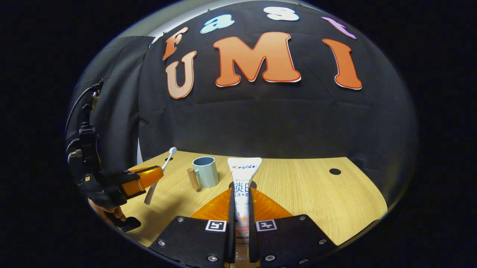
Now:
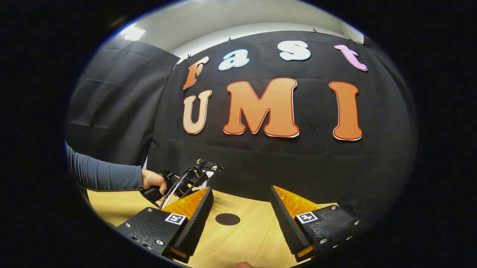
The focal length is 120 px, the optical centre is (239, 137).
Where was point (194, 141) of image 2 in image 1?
[184, 105]
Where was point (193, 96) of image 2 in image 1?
[176, 62]
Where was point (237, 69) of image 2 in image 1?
[222, 29]
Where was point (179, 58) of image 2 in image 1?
[154, 38]
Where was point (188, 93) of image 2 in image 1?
[169, 62]
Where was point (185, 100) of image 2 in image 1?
[166, 68]
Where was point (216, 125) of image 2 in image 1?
[207, 82]
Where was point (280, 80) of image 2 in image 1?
[272, 33]
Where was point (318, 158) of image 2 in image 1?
[324, 104]
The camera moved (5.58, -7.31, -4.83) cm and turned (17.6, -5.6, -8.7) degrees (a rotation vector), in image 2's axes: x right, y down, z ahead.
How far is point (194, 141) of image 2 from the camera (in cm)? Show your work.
Match in image 1: (184, 105)
Lens distortion: too large to triangulate
Depth ~ 69.9 cm
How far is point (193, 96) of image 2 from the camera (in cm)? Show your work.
Match in image 1: (176, 62)
Lens distortion: too large to triangulate
Depth ~ 74.2 cm
